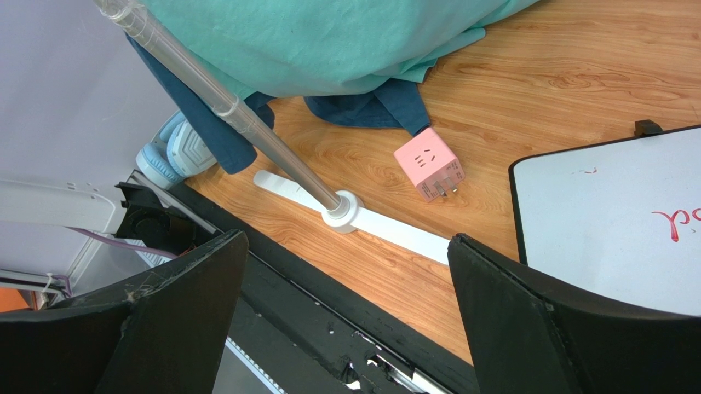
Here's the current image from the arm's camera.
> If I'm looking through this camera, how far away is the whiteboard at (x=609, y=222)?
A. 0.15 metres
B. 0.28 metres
B. 0.28 metres
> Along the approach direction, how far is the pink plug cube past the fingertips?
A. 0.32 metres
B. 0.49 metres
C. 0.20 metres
C. 0.20 metres
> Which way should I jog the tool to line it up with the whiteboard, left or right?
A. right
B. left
A. right
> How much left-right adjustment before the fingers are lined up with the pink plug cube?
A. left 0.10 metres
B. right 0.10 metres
B. right 0.10 metres
